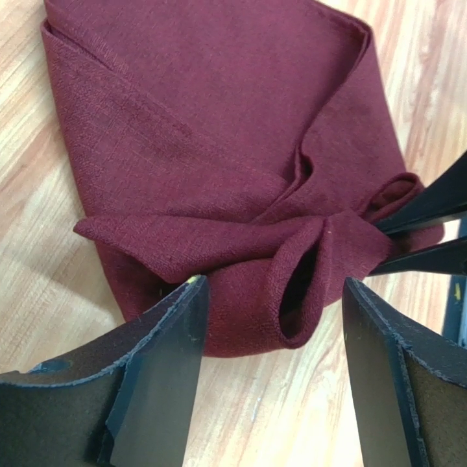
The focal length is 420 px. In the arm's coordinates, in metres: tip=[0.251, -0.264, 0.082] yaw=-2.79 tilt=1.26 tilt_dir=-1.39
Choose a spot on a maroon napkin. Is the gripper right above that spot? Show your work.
Maroon napkin: at (220, 102)
Where the gripper would land: (248, 302)
Gap right in the image: about -0.001 m
Gap up in the image: about 0.127 m
Image right, in the arm's axes = (cos(yaw), sin(yaw)) = (cos(-2.79), sin(-2.79)) = (-0.939, -0.344)
Image up, in the arm's axes = (-sin(yaw), cos(yaw)) = (0.344, -0.939)
Move = gap right * image right + gap up * image up = -0.001 * (-0.939, -0.344) + 0.127 * (0.344, -0.939) = (0.045, -0.119) m
Goal = tip + move = (0.251, -0.264) + (0.045, -0.119) = (0.296, -0.383) m
Distance to move = sqrt(0.045^2 + (-0.119)^2) = 0.127 m
Lined up (within 0.02 m)? 0.127 >= 0.02, so no
